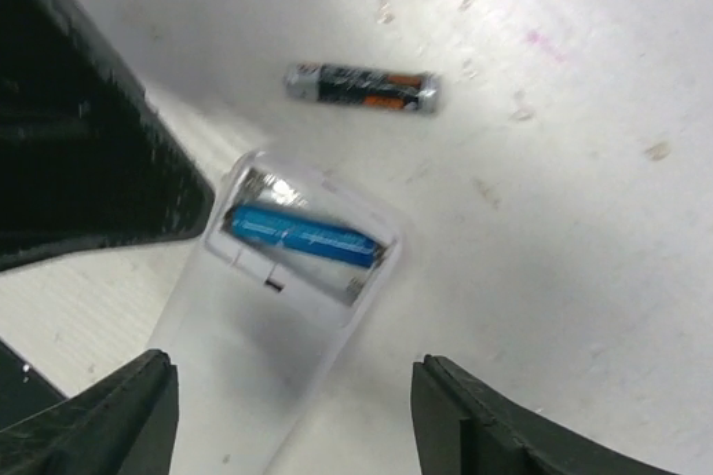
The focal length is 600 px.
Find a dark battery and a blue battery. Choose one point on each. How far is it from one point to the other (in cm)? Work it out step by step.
Dark battery: pixel (328, 83), depth: about 16.3 cm
Blue battery: pixel (263, 226), depth: about 17.4 cm
Gap across the image: about 4.2 cm
Depth gap = 17.4 - 16.3 = 1.1 cm
Total distance = sqrt(gap across the image^2 + depth gap^2) = sqrt(4.2^2 + 1.1^2) = 4.3 cm
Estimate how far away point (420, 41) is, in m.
0.16
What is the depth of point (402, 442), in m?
0.20
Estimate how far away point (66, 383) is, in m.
0.22
